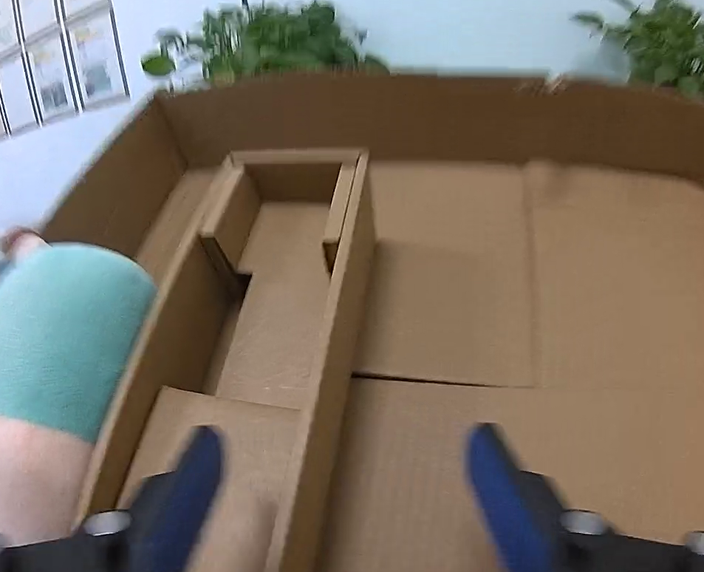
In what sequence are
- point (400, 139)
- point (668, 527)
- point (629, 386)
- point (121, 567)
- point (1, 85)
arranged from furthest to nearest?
point (1, 85)
point (400, 139)
point (629, 386)
point (668, 527)
point (121, 567)

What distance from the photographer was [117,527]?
66 millimetres

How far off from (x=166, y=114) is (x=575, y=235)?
293 millimetres

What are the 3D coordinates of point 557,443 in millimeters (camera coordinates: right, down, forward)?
(87, 65, 169)

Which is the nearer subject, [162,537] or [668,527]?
[162,537]

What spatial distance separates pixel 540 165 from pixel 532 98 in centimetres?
4.8

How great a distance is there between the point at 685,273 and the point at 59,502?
318 millimetres

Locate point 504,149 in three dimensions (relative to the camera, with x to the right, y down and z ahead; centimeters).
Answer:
(9.8, -8.9, 27.3)

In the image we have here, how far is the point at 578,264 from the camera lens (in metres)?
0.23

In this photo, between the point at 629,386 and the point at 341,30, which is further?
the point at 341,30

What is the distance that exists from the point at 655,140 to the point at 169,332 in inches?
11.85

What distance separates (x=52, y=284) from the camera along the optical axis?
0.487 feet

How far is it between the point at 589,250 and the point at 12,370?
0.28 meters

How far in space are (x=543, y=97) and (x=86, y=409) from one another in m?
0.28

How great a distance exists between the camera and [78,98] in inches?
52.33

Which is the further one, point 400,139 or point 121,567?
point 400,139

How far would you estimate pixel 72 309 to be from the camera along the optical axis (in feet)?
0.48

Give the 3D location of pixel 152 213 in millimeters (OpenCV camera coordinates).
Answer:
(-142, -53, 299)

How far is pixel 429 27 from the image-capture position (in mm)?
960

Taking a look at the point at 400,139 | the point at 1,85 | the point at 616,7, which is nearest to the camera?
the point at 400,139

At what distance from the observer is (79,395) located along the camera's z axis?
136mm

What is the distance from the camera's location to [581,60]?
2.925 feet

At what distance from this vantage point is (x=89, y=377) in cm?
14.1
